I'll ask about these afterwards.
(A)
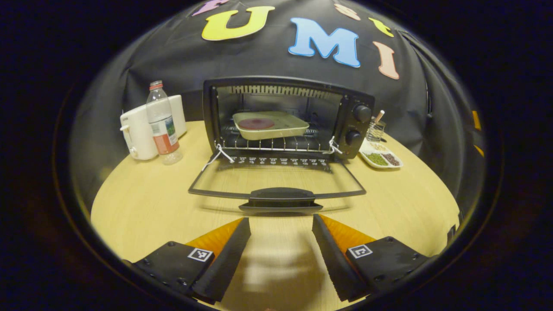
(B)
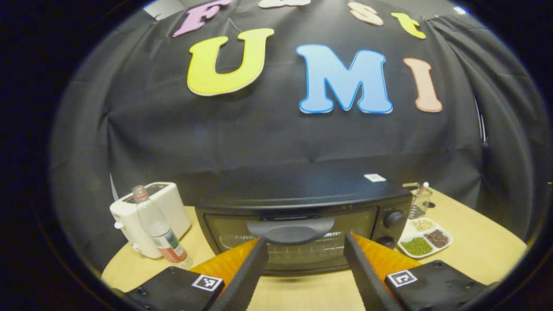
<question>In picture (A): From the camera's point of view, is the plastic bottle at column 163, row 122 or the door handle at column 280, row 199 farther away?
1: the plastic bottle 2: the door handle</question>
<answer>1</answer>
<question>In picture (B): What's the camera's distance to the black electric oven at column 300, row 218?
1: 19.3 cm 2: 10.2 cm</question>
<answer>1</answer>
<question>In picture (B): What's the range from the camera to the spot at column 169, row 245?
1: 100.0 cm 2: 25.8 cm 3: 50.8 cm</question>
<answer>2</answer>
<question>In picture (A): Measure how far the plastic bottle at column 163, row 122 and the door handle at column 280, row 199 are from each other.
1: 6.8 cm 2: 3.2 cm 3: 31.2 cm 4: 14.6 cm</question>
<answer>3</answer>
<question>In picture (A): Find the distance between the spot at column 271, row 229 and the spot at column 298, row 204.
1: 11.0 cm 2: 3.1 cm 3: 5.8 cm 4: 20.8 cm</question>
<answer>3</answer>
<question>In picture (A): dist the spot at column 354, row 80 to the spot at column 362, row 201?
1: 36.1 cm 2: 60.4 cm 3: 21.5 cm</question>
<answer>2</answer>
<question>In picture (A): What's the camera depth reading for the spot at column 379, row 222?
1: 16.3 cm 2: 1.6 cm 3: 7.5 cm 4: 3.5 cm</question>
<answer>1</answer>
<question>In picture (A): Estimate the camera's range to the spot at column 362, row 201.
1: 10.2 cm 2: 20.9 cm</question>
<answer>2</answer>
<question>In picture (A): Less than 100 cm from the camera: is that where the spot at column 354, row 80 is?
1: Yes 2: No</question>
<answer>1</answer>
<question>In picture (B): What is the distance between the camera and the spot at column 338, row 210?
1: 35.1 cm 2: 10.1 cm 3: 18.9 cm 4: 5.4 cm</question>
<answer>3</answer>
